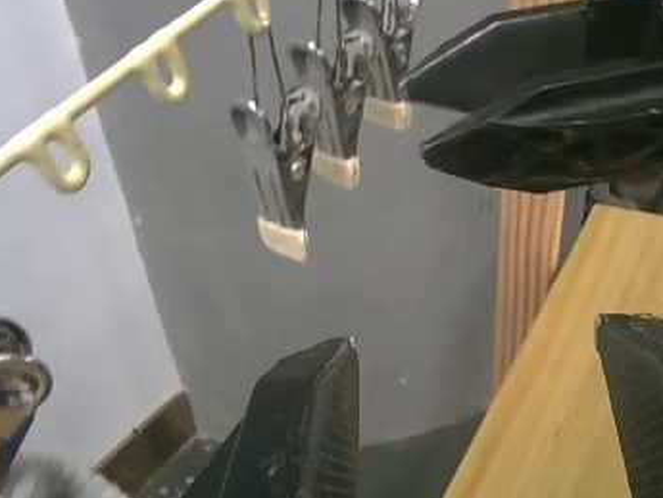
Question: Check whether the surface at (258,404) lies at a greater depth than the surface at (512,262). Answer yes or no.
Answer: no

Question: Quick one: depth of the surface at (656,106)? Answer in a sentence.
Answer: From the lens, the surface at (656,106) is about 5.6 inches away.

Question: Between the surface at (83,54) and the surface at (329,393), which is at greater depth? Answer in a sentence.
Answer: From the camera's viewpoint, the farther of the surface at (83,54) and the surface at (329,393) is the surface at (83,54).

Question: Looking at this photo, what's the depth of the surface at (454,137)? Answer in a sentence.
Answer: The picture puts the surface at (454,137) at a depth of 6.1 inches.

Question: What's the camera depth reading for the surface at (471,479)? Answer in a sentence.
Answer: Along the camera's viewing axis, the surface at (471,479) is 14.9 inches out.

